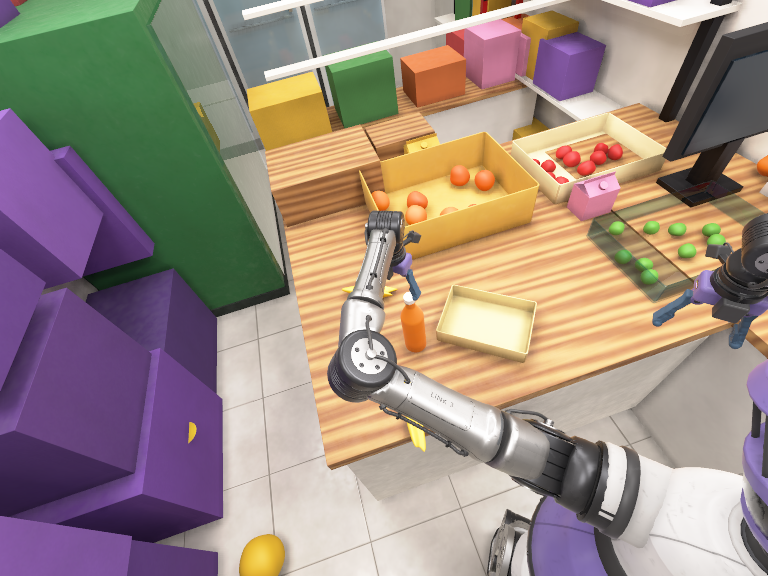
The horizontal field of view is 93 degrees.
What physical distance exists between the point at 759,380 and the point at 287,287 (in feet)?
7.971

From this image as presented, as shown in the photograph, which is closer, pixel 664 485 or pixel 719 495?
pixel 719 495

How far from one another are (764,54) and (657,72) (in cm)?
89.9

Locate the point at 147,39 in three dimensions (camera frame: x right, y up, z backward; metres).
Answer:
(-0.886, 0.931, -1.376)

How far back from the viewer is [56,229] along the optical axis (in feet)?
4.537

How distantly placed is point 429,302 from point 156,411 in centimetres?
119.9

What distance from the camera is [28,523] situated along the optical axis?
0.889 meters

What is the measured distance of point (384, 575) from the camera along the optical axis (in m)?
1.525

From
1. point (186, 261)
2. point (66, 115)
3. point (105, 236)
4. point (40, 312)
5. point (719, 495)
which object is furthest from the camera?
point (186, 261)

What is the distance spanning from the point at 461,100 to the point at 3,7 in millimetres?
2292

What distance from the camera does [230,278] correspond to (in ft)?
7.640

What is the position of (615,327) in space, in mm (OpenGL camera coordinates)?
(730, -124, -1157)

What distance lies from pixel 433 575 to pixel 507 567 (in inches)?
27.78

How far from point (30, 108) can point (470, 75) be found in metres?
2.456

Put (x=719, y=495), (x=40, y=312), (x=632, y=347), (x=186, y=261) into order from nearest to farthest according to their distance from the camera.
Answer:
(x=719, y=495)
(x=632, y=347)
(x=40, y=312)
(x=186, y=261)

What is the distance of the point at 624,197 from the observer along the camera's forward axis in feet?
4.919

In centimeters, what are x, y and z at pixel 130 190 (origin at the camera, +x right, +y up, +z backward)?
(-121.4, 46.7, -175.8)

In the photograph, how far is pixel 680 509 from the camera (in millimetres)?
478

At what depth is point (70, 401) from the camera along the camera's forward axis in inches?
45.53

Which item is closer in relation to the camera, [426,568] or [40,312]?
[40,312]

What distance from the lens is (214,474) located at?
178.8cm

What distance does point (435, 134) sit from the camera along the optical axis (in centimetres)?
169.0

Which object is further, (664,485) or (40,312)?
(40,312)
